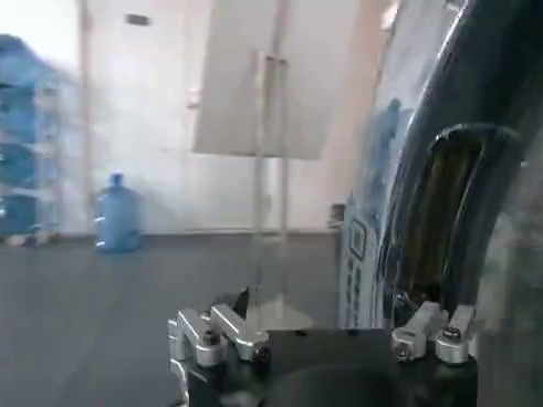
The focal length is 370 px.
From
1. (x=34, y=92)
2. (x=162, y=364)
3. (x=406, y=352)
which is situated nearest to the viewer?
(x=406, y=352)

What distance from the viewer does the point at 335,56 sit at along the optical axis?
1.441 m

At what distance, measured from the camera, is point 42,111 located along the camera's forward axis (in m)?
2.728

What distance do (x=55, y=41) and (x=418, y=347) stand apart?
3.391m

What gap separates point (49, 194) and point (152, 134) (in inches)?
34.45

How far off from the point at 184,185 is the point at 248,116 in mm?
1995

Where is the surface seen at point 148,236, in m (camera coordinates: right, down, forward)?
(-1.033, 0.279, 3.202)

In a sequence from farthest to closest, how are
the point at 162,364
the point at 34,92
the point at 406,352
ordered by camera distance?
the point at 34,92 → the point at 162,364 → the point at 406,352

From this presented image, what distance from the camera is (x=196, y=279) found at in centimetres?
205.1

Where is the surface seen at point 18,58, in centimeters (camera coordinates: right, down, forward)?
(-163.5, -94.2, 253.0)

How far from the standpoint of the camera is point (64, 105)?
291.8cm

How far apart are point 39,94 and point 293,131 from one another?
2.131 metres

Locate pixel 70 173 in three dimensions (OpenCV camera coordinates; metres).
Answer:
(-1.565, -0.236, 3.001)

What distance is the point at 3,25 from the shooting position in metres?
2.747

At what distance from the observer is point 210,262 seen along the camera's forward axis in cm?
241.2

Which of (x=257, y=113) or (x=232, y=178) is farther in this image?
(x=232, y=178)

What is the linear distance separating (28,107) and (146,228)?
1.201 metres

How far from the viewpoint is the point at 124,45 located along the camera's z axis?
294.6 centimetres

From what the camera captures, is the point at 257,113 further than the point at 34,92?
No

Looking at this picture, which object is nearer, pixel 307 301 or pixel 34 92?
pixel 307 301

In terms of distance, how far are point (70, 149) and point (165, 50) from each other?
1.077m

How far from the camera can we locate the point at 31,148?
265.0 centimetres

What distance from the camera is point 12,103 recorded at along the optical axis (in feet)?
8.454
